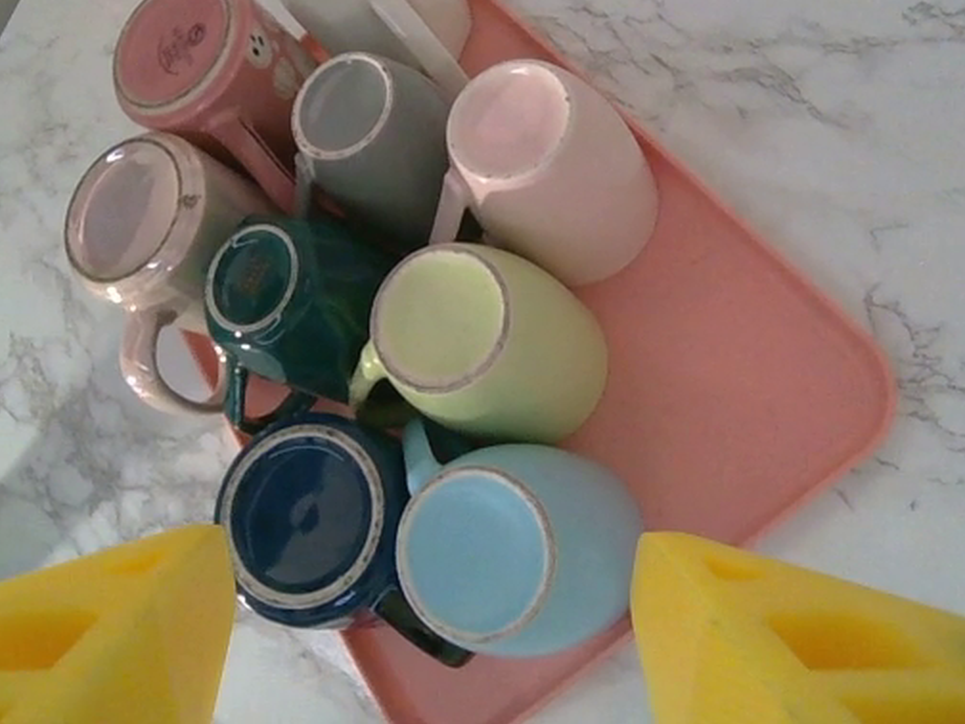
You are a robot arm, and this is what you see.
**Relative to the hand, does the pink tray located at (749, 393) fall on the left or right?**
right

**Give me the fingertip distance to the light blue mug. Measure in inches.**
6

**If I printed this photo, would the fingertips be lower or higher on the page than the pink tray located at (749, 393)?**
lower

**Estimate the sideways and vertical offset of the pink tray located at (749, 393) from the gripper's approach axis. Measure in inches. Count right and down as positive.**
(5, 4)

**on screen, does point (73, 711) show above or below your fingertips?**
below

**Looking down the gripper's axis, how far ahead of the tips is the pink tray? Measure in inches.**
8

